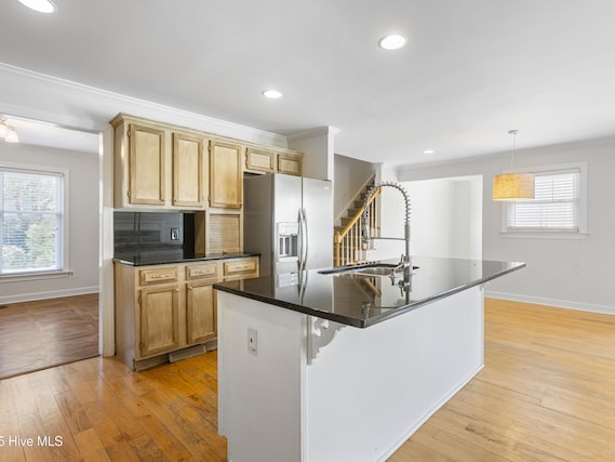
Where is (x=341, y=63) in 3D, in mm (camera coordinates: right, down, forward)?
(243, -1214, 2466)

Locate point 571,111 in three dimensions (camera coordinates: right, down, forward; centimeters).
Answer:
(273, -123, 350)

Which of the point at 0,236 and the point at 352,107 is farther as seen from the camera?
the point at 0,236

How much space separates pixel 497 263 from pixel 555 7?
65.2 inches

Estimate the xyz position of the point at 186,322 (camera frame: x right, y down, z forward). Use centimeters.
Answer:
(-110, 84, 311)

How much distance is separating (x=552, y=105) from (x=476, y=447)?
318cm

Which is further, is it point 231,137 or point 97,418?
point 231,137

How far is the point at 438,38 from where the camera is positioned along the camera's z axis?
6.92ft

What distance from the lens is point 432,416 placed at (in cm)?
216

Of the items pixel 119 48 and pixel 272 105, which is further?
pixel 272 105

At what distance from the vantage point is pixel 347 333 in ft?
5.17

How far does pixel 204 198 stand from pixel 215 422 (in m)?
2.10

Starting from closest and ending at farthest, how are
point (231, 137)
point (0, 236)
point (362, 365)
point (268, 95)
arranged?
point (362, 365), point (268, 95), point (231, 137), point (0, 236)

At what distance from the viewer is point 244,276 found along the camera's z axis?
3517 millimetres

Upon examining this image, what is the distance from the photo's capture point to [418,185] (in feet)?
23.2

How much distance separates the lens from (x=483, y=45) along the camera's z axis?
7.20 feet

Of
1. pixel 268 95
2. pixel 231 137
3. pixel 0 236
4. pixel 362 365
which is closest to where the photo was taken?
pixel 362 365

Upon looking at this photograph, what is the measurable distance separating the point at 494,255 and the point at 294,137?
12.5ft

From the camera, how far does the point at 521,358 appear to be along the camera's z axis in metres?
3.08

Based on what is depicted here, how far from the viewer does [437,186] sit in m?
7.58

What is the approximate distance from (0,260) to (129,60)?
455cm

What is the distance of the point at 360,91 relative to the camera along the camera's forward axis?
9.77ft

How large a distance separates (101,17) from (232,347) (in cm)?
199
